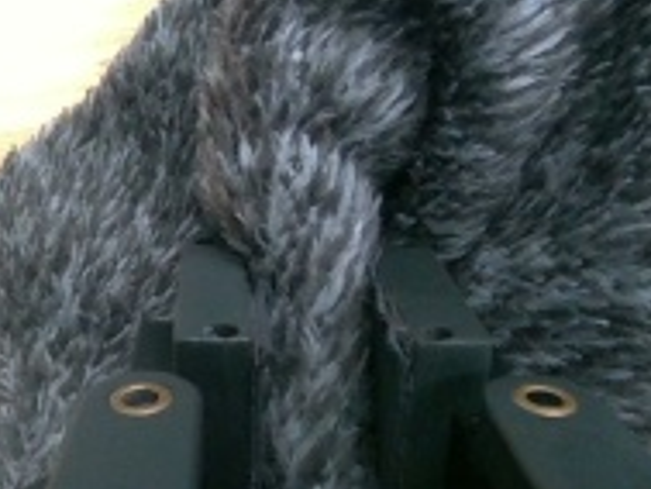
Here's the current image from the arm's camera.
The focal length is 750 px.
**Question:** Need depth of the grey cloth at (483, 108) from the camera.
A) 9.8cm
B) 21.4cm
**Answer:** A

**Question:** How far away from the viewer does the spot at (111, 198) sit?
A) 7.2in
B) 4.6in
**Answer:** B

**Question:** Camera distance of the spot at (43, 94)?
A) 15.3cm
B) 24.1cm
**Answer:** B

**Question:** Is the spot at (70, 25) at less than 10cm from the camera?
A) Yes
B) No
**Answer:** B

